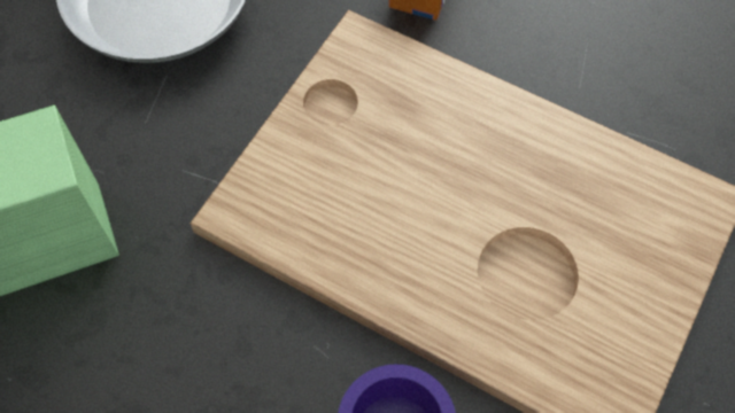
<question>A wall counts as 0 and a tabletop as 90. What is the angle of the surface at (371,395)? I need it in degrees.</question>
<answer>Roughly 5 deg.</answer>
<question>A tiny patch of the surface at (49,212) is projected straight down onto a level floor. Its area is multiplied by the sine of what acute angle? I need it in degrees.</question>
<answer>Roughly 0 deg.</answer>
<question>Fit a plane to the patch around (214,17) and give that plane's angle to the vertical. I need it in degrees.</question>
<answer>Roughly 90 deg.</answer>
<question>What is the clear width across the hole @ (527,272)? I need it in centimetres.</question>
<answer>Roughly 4cm.</answer>
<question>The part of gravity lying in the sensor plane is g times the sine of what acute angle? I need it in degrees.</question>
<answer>Roughly 27 deg.</answer>
